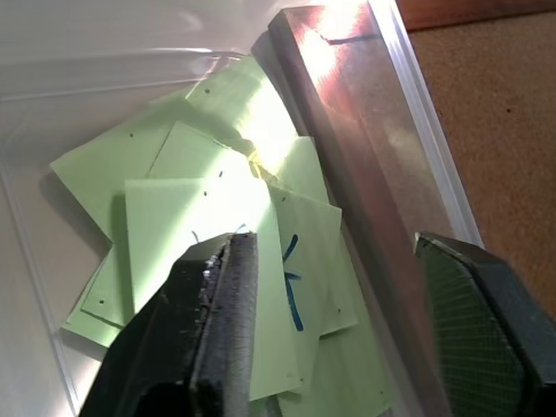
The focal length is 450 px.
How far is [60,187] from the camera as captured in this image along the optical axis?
0.449 feet

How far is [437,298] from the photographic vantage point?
0.304 feet

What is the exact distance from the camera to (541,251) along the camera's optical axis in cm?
25.2

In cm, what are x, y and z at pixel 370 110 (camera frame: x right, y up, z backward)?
(4.3, 4.5, -21.0)

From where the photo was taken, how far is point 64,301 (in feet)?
0.427

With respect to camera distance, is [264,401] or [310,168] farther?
[310,168]

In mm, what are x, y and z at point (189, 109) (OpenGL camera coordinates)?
(-32, 36, -164)

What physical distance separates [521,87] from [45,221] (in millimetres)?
278

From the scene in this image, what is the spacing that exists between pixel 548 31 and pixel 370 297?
256mm

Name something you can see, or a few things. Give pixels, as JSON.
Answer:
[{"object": "green note", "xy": [178, 248]}]

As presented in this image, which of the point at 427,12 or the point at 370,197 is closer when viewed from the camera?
the point at 370,197

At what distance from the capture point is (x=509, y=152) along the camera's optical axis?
26.0cm

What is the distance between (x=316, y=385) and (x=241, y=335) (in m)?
0.097

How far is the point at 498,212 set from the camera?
24.1cm

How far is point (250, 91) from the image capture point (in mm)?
176

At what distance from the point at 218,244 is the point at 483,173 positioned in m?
0.196

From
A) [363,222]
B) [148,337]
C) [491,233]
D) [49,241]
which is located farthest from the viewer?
[491,233]

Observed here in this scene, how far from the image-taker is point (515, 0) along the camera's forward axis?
0.298 metres
